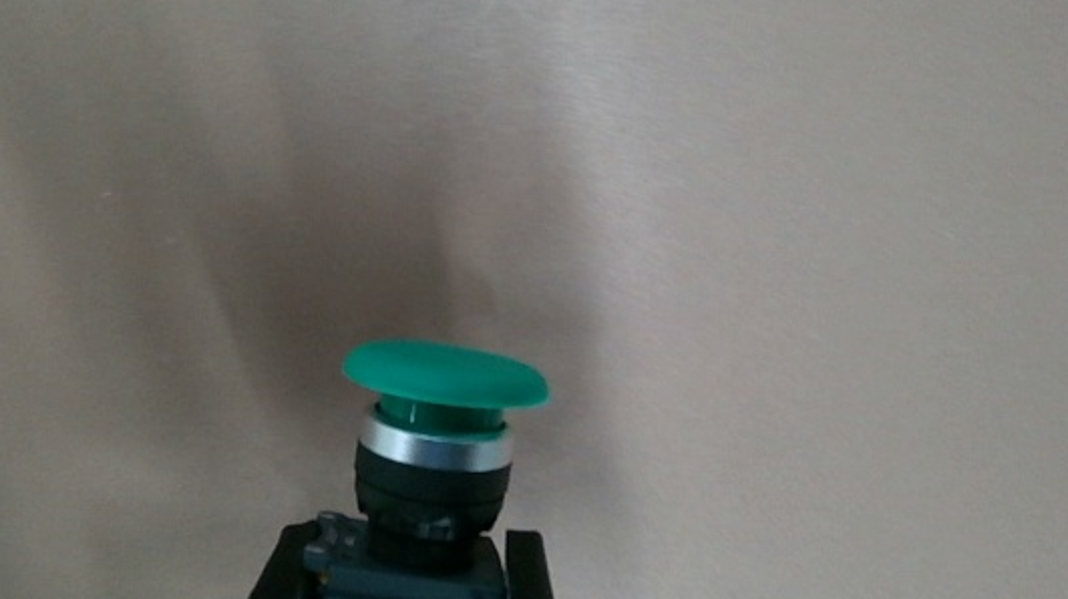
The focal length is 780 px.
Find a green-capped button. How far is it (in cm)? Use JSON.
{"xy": [435, 386], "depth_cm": 14.0}
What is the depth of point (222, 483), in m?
0.196
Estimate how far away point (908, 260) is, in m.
0.190
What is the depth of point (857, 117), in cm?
18.2
